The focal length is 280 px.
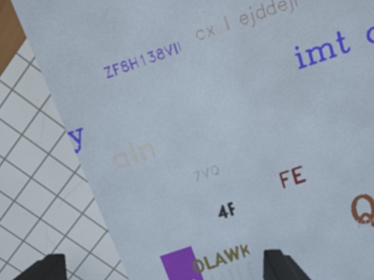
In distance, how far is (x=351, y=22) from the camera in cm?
10.1

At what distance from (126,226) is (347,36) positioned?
0.359 ft

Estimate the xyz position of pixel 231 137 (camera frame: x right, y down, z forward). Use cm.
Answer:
(1.7, -0.1, 10.7)

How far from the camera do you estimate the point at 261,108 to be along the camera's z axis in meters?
0.105

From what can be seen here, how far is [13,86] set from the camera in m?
0.107

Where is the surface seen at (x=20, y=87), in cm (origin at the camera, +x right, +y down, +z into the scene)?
(-6.0, -1.9, 10.7)

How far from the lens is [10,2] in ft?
0.342

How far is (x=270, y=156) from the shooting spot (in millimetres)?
107

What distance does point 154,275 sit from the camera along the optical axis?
0.114m

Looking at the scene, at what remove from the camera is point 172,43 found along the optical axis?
0.339ft

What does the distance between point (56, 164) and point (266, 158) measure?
0.080 meters

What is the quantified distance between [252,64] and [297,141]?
34mm

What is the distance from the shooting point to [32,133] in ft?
0.356

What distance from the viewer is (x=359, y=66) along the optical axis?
4.04 inches

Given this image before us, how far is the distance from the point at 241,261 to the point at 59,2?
4.64 inches

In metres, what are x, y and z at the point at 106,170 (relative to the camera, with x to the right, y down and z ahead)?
(-0.031, 0.012, 0.109)
